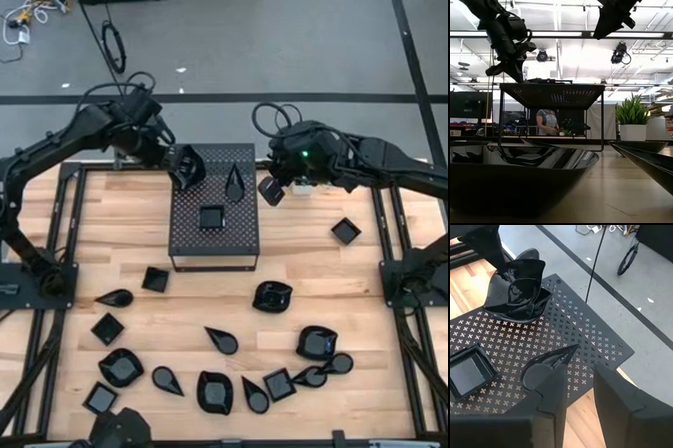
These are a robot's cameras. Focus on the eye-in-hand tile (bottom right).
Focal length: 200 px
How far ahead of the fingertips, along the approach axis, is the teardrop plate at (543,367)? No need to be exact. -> approximately 16 cm
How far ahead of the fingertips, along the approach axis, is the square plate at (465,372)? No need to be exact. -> approximately 14 cm
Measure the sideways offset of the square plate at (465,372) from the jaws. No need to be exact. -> left 14 cm
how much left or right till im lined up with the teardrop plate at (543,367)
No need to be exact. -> left 4 cm
